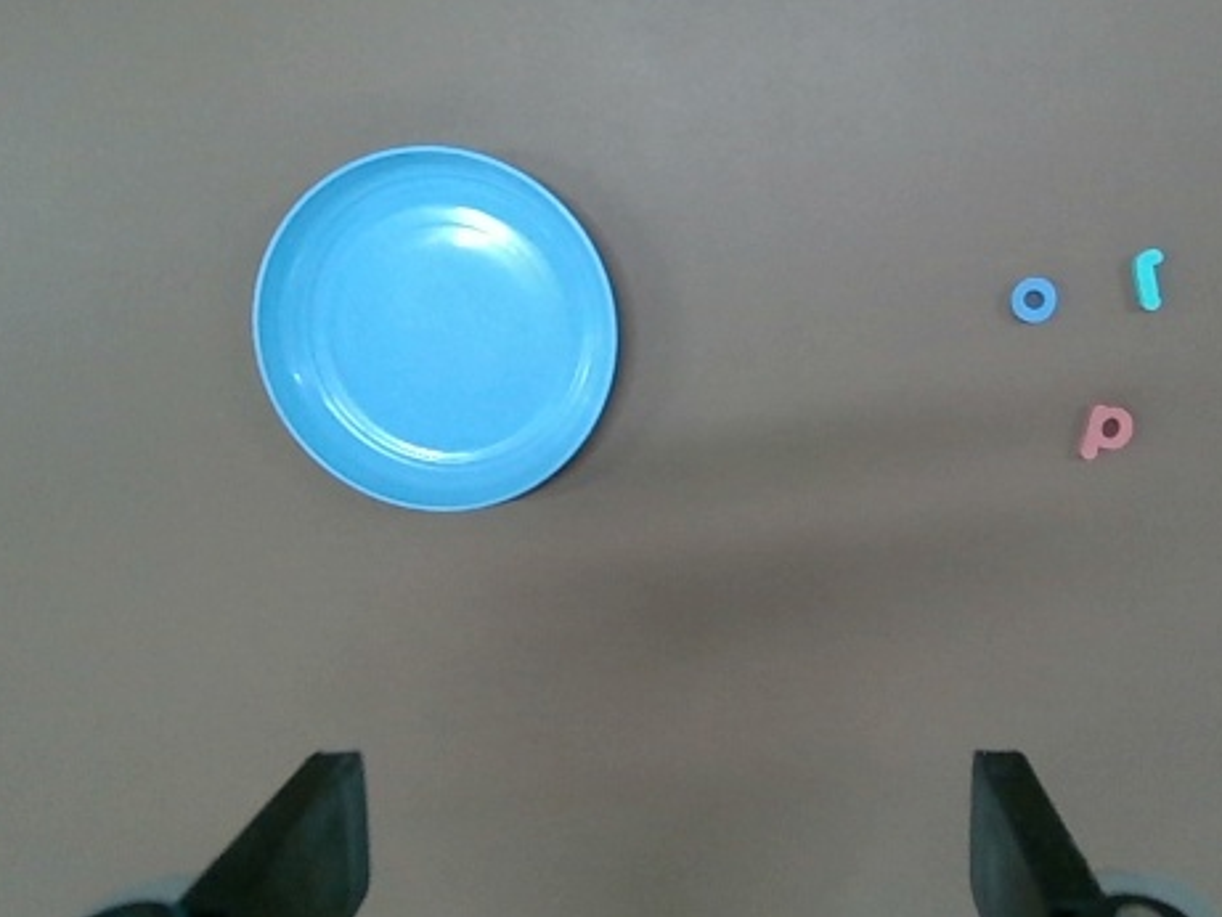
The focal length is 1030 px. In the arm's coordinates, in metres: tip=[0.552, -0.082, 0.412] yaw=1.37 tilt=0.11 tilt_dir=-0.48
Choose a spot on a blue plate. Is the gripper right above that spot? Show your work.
Blue plate: pixel (430, 327)
Where the gripper would land: (740, 354)
Error right in the image ≈ -0.171 m
Error up in the image ≈ 0.019 m
Image right, in the arm's axes = (cos(yaw), sin(yaw)) = (cos(1.37), sin(1.37)) = (0.199, 0.980)
Image up, in the arm's axes = (-sin(yaw), cos(yaw)) = (-0.980, 0.199)
Move = error right × image right + error up × image up = -0.171 × (0.199, 0.980) + 0.019 × (-0.980, 0.199) = (-0.053, -0.164) m
New position = tip + move = (0.552, -0.082) + (-0.053, -0.164) = (0.499, -0.246) m
Length of the move = √((-0.053)² + (-0.164)²) = 0.172 m
Lined up (within 0.02 m)? 0.172 ≥ 0.02, so no
